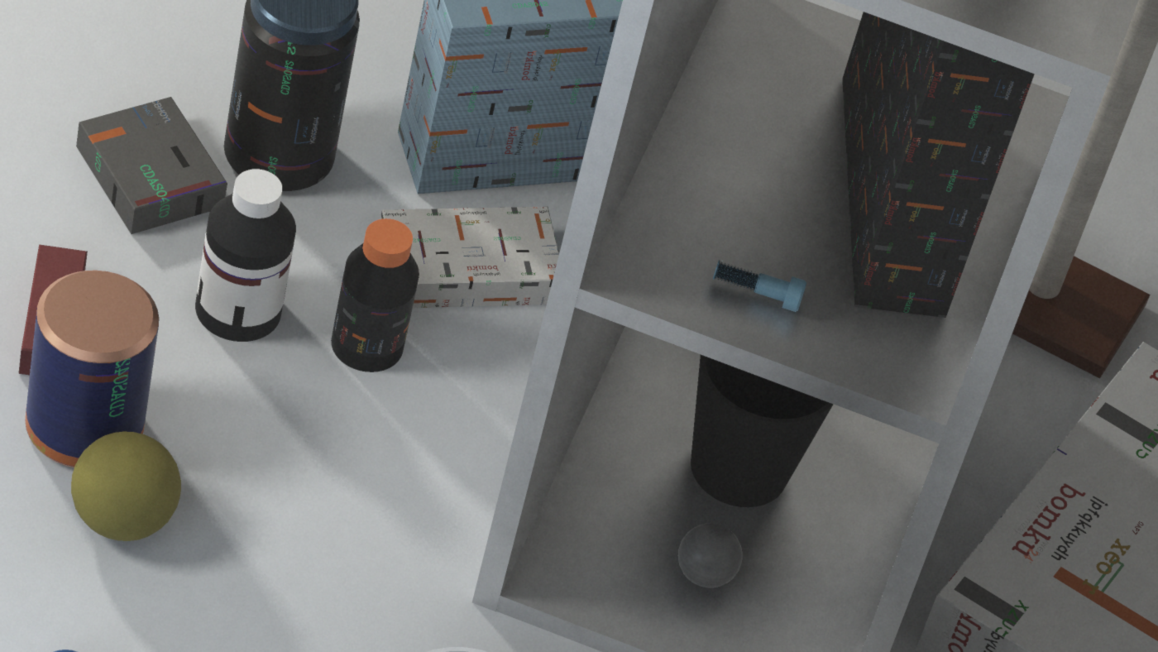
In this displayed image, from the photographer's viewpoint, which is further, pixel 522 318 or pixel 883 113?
pixel 522 318

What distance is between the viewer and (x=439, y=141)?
8.665 feet

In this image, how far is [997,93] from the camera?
2.133m

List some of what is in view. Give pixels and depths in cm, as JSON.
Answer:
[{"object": "box", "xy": [480, 255], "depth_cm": 261.5}]

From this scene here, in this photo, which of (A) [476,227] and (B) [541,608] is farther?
(A) [476,227]

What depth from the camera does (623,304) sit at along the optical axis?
2.233m

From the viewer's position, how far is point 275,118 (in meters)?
2.600

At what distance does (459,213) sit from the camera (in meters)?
2.637

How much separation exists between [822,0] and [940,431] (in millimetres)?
718

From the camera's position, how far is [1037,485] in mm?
2523

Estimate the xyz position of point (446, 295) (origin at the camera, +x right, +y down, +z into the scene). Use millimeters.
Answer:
(-87, -20, 2604)

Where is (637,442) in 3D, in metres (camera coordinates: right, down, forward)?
(0.037, 0.074, 2.545)

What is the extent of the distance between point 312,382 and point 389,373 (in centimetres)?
5.2

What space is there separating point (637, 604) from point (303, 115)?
15.81 inches

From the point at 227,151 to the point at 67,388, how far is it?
295 millimetres

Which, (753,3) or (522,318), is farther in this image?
(522,318)

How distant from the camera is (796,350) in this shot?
2.232m

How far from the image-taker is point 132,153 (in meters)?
2.622
